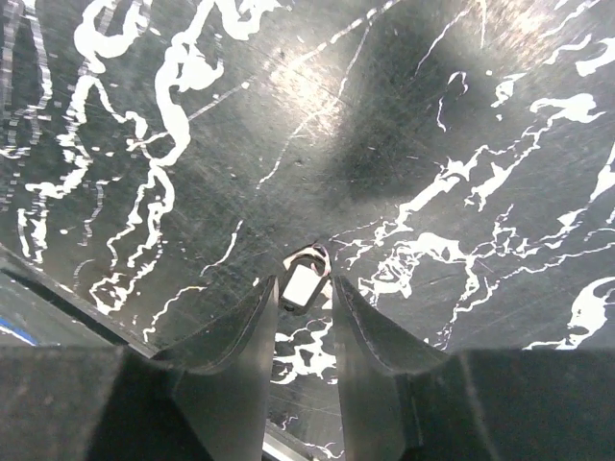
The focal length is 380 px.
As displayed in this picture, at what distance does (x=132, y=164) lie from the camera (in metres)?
0.199

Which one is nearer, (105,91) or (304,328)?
(105,91)

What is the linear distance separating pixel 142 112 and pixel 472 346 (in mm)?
214

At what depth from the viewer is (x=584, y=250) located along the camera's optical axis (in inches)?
6.56

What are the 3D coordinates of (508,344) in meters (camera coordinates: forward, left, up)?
(0.205, -0.110, -0.060)

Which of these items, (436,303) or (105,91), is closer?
(105,91)

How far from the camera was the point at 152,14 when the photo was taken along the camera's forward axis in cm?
15.6

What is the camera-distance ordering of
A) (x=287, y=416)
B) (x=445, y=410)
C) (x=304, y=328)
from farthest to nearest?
(x=287, y=416) → (x=304, y=328) → (x=445, y=410)

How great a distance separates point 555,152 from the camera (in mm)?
148

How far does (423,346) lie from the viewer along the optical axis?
0.081 m

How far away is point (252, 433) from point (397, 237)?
125 millimetres

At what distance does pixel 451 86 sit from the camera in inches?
5.69

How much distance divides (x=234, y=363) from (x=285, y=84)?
12.7 centimetres

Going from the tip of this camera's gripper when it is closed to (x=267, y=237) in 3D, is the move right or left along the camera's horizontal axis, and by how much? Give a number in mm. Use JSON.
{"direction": "left", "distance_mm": 20}

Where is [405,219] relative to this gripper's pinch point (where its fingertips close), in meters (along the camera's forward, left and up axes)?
(0.030, -0.048, 0.027)

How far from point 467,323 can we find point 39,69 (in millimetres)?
254

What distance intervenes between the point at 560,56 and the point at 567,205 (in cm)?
6.1

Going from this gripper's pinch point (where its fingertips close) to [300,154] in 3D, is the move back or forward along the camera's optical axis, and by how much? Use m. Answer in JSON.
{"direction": "forward", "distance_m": 0.025}

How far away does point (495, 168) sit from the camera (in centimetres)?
15.7

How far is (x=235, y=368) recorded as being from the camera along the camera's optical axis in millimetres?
64

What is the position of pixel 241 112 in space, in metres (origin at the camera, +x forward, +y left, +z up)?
(0.170, 0.030, 0.055)

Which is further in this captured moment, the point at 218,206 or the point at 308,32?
the point at 218,206

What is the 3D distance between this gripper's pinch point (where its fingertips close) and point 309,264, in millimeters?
58

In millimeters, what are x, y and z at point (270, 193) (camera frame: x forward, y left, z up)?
(189, 19, 20)

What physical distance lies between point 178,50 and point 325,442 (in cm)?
29.4

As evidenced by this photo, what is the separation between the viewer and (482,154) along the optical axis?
0.509ft

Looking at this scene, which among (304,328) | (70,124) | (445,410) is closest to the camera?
(445,410)
